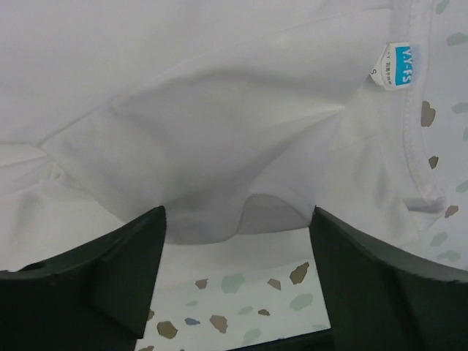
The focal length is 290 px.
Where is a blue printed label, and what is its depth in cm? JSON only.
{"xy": [404, 69], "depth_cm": 16.6}
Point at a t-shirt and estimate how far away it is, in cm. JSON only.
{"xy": [236, 115], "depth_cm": 16.5}
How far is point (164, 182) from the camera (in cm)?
17.6
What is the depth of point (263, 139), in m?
0.17
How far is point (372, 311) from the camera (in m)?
0.08
